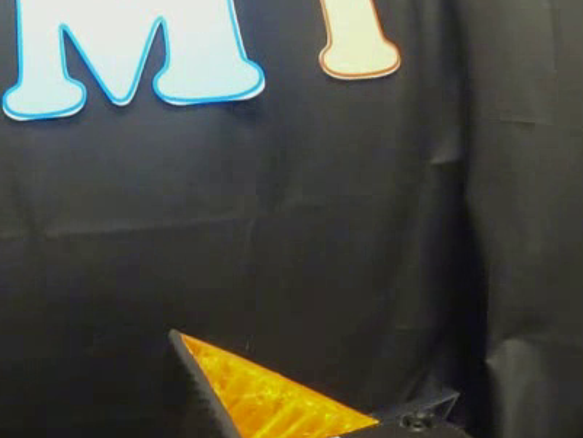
**Question:** Which is nearer to us in this shot, pixel (455,127) or pixel (146,40)?
1. pixel (455,127)
2. pixel (146,40)
**Answer:** 2

**Question:** Tell me how far into the scene the black cloth wall at (47,224) sits, measured from the camera.
1. 39.3 inches
2. 6.7 inches
3. 21.8 inches
4. 12.0 inches
**Answer:** 3

**Question:** Measure how far pixel (397,240) and the black cloth wall at (47,224) are from each other.
1. 12.6 inches
2. 22.9 inches
**Answer:** 2

**Question:** Do you think pixel (271,56) or pixel (288,360) is closer to the camera?
1. pixel (271,56)
2. pixel (288,360)
**Answer:** 1

**Question:** Depth to pixel (397,240), please.
1. 32.5 inches
2. 20.3 inches
**Answer:** 1

**Question:** Camera distance of pixel (169,85)?
1. 108.6 inches
2. 49.7 inches
3. 22.8 inches
4. 237.4 inches
**Answer:** 3

**Question:** Pixel (342,256) is how far from the camera?
1. 30.6 inches
2. 8.3 inches
3. 15.9 inches
**Answer:** 1

